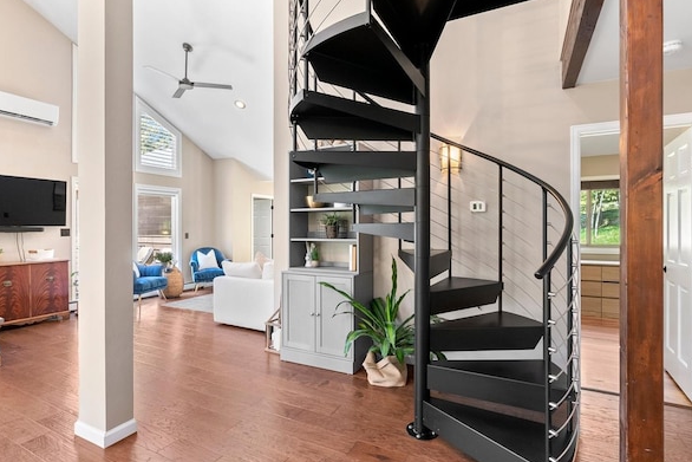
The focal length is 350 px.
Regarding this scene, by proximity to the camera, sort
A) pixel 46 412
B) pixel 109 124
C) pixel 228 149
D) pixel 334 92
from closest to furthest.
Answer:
pixel 109 124
pixel 46 412
pixel 334 92
pixel 228 149

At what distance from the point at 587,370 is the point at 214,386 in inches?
125

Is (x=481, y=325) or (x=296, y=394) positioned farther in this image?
(x=296, y=394)

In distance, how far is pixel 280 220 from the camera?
3.84m

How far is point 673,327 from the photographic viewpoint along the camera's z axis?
285 cm

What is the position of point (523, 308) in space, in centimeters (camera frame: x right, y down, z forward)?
(146, 64, 286)

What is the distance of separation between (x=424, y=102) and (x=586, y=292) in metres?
4.26

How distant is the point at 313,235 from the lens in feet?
12.5

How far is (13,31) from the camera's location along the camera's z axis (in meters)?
4.73

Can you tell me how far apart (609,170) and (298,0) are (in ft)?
16.7

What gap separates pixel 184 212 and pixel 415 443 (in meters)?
6.72

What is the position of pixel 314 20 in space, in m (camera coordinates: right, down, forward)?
(-0.34, -2.28, 3.80)

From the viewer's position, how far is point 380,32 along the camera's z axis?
1633 mm

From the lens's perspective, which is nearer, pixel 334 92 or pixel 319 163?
pixel 319 163

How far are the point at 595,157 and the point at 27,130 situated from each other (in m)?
8.12

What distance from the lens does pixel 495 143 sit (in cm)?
295

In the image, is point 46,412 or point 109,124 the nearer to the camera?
point 109,124

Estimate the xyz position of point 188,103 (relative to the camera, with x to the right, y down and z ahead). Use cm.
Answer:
(-287, -233, 645)

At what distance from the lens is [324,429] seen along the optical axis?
224cm

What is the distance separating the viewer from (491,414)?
2.10m

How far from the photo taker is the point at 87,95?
2096mm

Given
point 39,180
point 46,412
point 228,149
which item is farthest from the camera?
point 228,149

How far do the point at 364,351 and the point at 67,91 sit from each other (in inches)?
225
